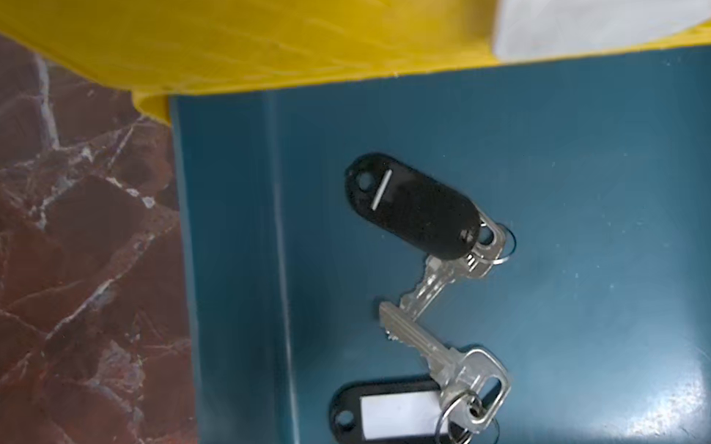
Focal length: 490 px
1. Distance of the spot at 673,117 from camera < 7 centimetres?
no
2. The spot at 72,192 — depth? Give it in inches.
Estimated at 11.4 inches.
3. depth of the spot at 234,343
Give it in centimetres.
About 14.5 centimetres from the camera.
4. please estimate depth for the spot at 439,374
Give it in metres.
It's roughly 0.166 metres from the lens.
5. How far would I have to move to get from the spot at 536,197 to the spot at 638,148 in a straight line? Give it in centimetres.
The distance is about 4.0 centimetres.
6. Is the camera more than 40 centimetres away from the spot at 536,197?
no
